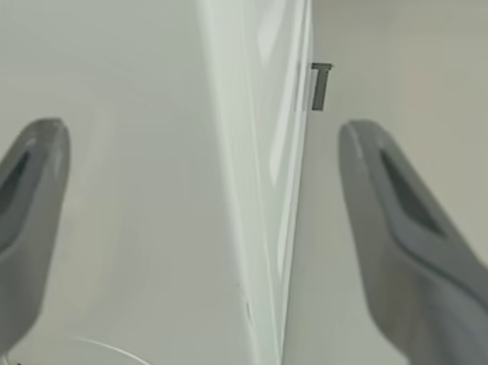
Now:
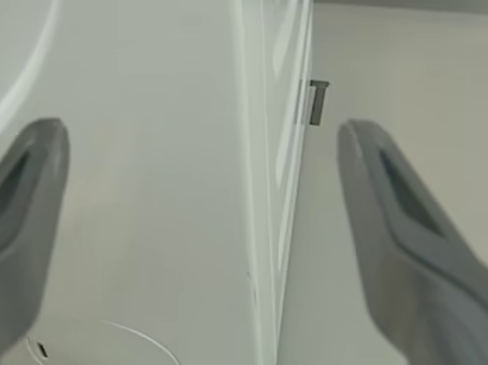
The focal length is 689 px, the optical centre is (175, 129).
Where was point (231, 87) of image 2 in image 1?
[200, 73]
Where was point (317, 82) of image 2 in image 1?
[319, 64]
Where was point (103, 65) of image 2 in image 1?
[50, 53]
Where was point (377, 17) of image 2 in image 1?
out of view
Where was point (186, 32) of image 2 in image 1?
[141, 10]
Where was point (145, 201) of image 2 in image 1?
[114, 207]
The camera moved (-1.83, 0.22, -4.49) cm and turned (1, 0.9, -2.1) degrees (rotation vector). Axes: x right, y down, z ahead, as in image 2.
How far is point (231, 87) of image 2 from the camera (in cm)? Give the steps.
In image 1: (200, 73)
Lens distortion: small
With the camera's turn undone = (200, 73) rotated by (-1, -0.9, 2.1) degrees = (191, 86)
Shift in x = 191 − 231 = -40 px
Pixels from centre = 191 − 175 = 16 px
Depth = (focal length × move right − pixels from centre × move ahead) / shift = (689 × (-1.83) − 16 × (-4.49)) / (-40) = (-1260.87 − (-71.84)) / (-40) = -1189.03 / (-40) = 29.7 cm
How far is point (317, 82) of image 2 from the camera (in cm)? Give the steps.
In image 1: (319, 64)
Lens distortion: small
With the camera's turn undone = (319, 64) rotated by (-1, -0.9, 2.1) degrees = (310, 81)
Shift in x = 310 − 317 = -7 px, too small to triangulate
Depth ≈ 81.9 cm
